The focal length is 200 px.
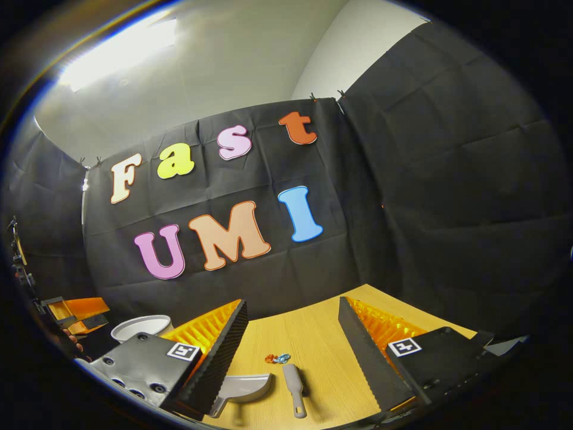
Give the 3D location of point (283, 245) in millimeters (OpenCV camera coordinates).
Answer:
(-12, 168, 970)

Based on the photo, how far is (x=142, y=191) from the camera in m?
0.823

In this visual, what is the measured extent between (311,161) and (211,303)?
3.369 feet

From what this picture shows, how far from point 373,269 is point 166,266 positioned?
1.149m

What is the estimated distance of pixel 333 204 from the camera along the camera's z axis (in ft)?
3.399

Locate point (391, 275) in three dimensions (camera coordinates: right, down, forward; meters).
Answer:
(0.665, 0.408, 1.048)

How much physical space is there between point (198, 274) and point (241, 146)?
2.636 feet

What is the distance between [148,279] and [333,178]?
3.879 ft

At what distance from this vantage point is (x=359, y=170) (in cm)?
109.1

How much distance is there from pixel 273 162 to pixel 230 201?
13.36 inches

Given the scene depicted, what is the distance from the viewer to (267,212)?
0.989m

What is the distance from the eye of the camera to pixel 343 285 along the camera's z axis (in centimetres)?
97.5

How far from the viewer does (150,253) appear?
2.670 ft

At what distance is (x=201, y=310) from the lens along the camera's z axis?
825 millimetres

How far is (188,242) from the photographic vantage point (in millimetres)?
877

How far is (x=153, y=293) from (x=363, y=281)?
3.923 feet

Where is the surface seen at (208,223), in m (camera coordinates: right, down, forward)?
(-0.381, 0.040, 0.902)

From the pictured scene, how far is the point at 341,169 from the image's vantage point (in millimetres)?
1063
